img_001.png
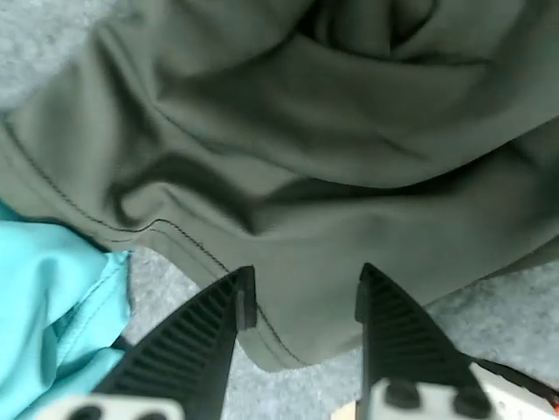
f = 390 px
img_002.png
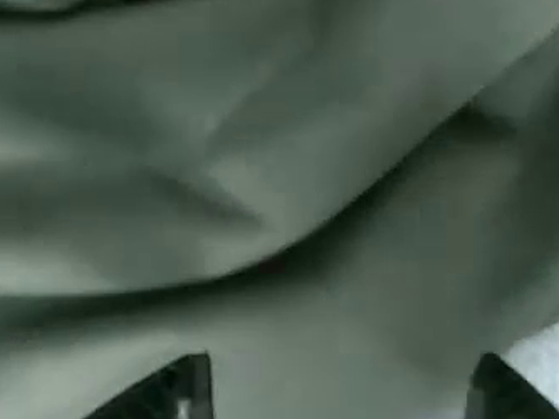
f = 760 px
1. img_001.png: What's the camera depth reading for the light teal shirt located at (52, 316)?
16.4 cm
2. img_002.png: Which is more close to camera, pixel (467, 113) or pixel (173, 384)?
pixel (173, 384)
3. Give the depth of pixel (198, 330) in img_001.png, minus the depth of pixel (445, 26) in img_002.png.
-4.1 cm
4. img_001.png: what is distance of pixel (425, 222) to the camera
17.5 cm
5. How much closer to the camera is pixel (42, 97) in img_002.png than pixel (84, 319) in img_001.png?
5.6 cm
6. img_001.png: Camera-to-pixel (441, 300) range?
20.1 cm
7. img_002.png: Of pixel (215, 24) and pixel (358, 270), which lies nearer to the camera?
pixel (215, 24)
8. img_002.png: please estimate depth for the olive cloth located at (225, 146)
14.6 cm
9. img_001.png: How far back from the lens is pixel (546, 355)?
20.7 cm
